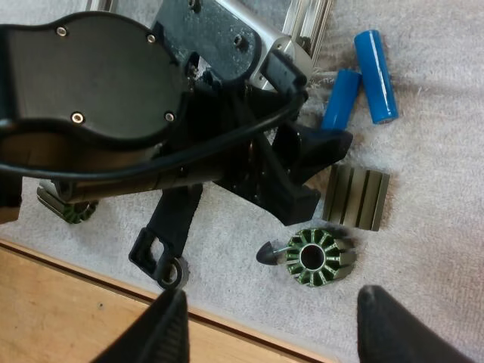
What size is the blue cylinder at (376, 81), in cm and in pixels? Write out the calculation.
True size ≈ 6.6 cm
Endpoints: (365, 32), (386, 121)
Apparent size = √((386 − 365)² + (121 − 32)²) = 91 px
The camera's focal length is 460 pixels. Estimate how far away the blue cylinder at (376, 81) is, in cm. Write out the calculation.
Distance = focal length × true size / apparent size = 460 × 6.6 / 91 = 33.4 cm
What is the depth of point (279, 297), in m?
0.361
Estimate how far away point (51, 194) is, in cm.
43.2
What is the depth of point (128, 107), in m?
0.183
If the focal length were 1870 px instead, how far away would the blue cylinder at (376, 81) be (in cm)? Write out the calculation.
Distance = focal length × true size / apparent size = 1870 × 6.6 / 91 = 135.6 cm
